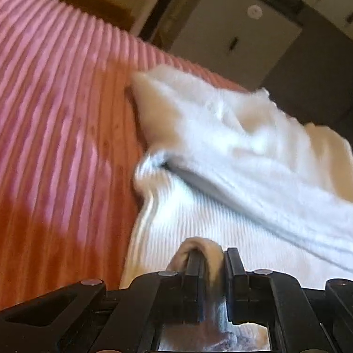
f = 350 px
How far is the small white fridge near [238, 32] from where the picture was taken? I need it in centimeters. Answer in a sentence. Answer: The camera is 122.3 centimetres from the small white fridge near [238, 32].
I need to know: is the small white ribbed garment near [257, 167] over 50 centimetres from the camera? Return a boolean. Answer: false
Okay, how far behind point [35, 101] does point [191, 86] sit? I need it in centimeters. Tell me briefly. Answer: Something like 7.9 centimetres.
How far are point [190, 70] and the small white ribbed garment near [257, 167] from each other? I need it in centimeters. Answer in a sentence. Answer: It's about 17.7 centimetres.
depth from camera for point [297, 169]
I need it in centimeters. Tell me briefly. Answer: About 38.9 centimetres.
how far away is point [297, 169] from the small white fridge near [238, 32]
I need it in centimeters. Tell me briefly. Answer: approx 99.3 centimetres
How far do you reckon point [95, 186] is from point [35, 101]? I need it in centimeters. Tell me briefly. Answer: 9.2 centimetres
